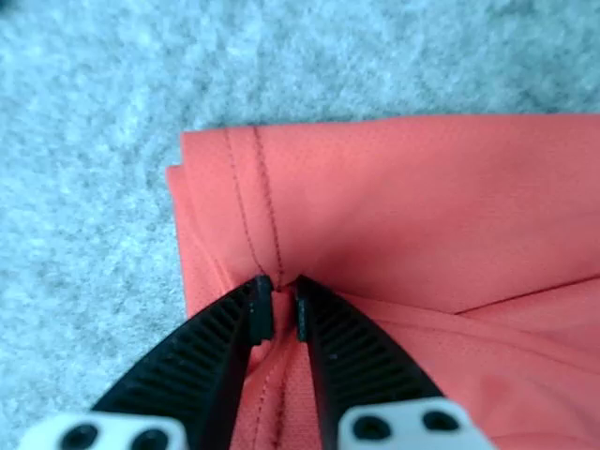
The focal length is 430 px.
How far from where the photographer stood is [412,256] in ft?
0.384

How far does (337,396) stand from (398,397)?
12 mm

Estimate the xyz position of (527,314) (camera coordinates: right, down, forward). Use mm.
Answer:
(67, 27, 120)

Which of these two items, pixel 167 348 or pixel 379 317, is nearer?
pixel 167 348

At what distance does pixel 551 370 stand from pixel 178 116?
0.128m

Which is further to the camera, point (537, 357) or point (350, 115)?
point (537, 357)

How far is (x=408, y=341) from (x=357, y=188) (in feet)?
0.158

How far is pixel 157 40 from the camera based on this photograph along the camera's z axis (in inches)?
3.84

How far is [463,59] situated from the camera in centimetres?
10.0

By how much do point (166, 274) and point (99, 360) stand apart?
39mm

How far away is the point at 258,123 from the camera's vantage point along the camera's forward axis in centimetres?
10.5

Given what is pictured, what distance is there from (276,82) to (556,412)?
130 mm

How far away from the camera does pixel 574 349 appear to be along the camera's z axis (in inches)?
4.87

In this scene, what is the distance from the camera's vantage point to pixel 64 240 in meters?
0.117

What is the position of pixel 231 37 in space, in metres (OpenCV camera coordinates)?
(-0.013, -0.041, 0.097)

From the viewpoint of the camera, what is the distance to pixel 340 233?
0.115 metres

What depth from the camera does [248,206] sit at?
0.356 feet

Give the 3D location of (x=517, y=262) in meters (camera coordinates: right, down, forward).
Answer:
(0.062, 0.012, 0.116)

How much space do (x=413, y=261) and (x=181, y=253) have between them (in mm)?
64

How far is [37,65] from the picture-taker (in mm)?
99
